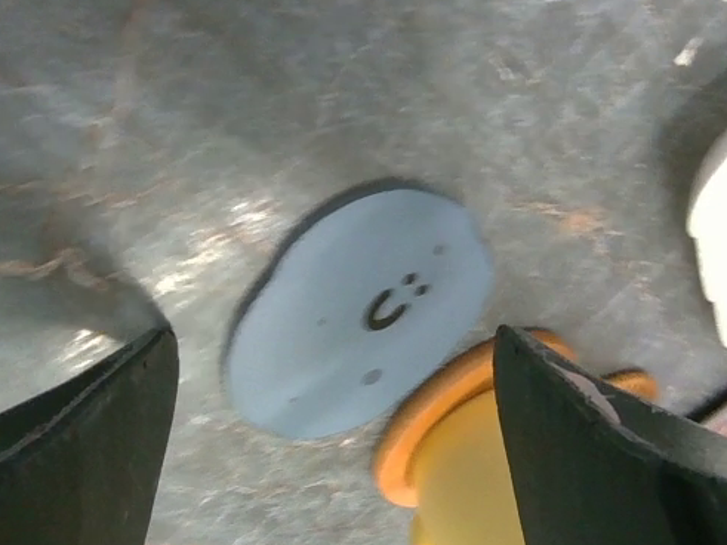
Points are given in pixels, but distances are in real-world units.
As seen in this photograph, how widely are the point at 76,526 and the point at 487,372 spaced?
155 millimetres

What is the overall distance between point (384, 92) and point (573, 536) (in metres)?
0.092

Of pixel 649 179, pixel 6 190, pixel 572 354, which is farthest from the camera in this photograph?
pixel 572 354

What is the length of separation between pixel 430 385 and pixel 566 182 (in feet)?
0.264

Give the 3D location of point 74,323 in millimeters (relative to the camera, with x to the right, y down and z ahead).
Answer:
(-61, 11, 134)

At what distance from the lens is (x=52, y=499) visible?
8.3 cm

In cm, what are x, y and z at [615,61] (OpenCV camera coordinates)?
(6.6, -5.5, 16.8)

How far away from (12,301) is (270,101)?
64 millimetres

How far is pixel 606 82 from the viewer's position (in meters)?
0.172

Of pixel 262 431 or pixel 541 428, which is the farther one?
pixel 262 431

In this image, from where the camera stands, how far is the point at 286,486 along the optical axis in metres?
0.217

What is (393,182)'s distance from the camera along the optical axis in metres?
0.155

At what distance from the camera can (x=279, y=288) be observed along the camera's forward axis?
0.157 metres

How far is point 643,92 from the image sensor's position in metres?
0.182

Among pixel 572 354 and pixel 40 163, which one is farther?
pixel 572 354

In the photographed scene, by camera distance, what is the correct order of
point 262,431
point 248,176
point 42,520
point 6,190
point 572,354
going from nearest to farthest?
point 42,520
point 6,190
point 248,176
point 262,431
point 572,354

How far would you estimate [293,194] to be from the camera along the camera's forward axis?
14.2cm

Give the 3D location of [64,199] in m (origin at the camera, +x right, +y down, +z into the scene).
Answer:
(-0.055, -0.014, 0.116)

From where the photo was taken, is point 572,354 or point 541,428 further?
point 572,354

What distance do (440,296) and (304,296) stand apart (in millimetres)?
47

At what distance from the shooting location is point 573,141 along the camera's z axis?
0.180 metres

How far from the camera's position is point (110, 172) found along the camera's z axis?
0.384ft

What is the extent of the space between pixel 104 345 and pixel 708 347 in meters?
0.313
